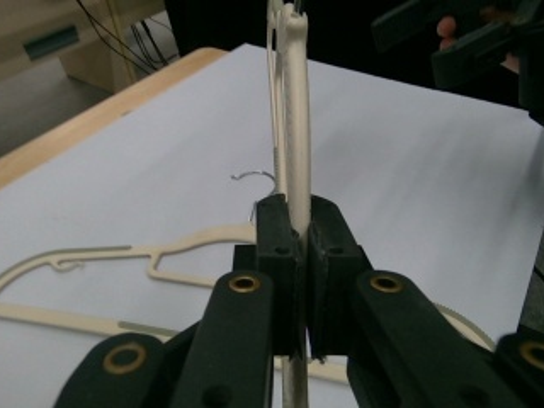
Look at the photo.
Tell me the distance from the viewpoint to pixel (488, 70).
Estimated at 22.2 centimetres.
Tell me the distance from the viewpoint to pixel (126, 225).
Estimated at 35.8 centimetres.
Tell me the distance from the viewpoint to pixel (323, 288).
Estimated at 8.0 centimetres.
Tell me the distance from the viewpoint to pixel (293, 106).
Estimated at 8.8 centimetres.
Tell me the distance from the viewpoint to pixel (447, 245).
Estimated at 33.2 centimetres.
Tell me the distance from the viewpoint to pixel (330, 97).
Estimated at 52.1 centimetres.
